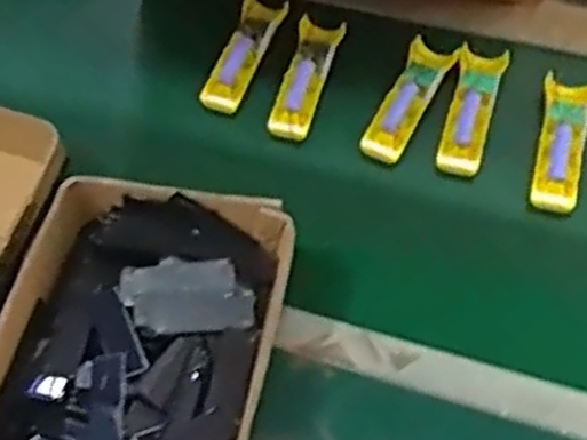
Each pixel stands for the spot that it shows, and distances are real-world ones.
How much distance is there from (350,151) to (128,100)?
0.261 m

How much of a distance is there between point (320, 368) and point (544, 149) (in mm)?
324

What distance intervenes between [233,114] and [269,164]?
0.073 m

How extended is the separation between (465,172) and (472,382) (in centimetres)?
22.6

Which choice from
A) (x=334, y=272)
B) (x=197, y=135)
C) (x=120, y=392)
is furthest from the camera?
(x=197, y=135)

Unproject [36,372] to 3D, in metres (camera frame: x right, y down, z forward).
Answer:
(-0.229, 0.135, 0.782)

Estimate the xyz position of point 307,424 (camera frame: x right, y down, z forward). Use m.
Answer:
(0.012, 0.179, 0.784)

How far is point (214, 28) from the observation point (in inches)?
39.90

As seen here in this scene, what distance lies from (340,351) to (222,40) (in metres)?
0.395

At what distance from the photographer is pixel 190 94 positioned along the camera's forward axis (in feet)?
3.248

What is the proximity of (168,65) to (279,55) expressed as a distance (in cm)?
13.0

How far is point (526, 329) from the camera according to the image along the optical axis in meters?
0.887

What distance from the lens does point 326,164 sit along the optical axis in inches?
36.79

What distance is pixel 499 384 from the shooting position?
2.617 ft

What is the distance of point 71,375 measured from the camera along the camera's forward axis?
2.546 ft

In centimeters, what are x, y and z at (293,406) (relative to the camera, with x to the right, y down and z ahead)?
(0.0, 16.4, 78.8)

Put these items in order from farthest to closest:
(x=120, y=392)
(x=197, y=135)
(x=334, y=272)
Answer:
(x=197, y=135) > (x=334, y=272) > (x=120, y=392)

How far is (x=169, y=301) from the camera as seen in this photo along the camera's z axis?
2.615 feet

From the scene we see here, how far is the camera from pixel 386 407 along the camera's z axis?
80.0 cm

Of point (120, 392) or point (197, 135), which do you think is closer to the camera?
point (120, 392)

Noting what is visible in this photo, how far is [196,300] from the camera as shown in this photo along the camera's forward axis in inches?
31.43

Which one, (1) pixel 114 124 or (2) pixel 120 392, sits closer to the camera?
(2) pixel 120 392
